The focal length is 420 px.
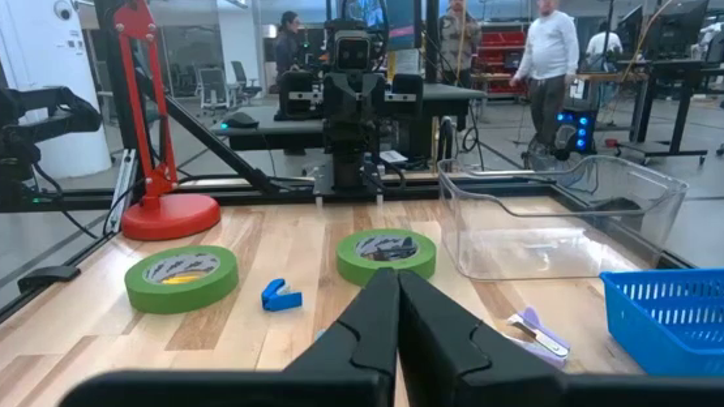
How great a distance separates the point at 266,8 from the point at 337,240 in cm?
463.9

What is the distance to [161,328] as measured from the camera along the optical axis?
0.412m

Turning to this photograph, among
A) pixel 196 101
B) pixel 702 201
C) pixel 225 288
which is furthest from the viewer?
pixel 196 101

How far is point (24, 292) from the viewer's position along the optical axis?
1.592 ft

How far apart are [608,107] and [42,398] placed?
6.122 m

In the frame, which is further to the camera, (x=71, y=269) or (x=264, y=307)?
(x=71, y=269)

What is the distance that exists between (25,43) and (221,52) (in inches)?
69.89

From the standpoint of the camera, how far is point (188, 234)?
632 millimetres

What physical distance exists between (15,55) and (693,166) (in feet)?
20.859

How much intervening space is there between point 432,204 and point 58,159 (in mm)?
4384

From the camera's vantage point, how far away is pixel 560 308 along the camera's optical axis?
0.431 m

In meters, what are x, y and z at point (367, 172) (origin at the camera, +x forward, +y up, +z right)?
(0.793, 0.057, 0.009)

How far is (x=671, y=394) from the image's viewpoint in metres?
0.035

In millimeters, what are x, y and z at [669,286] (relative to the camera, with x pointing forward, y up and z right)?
(386, -76, 281)

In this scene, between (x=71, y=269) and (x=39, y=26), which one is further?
(x=39, y=26)

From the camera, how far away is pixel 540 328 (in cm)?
37.6

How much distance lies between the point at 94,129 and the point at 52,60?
11.268ft

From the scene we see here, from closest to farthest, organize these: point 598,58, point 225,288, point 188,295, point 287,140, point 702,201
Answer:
point 188,295
point 225,288
point 287,140
point 702,201
point 598,58

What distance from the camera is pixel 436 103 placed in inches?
47.30

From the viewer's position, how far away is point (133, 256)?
1.860 ft

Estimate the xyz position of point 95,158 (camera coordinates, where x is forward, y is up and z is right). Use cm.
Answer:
(448.1, 48.1, -285.0)

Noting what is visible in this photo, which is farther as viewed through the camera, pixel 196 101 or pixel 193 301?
pixel 196 101

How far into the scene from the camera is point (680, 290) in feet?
1.269
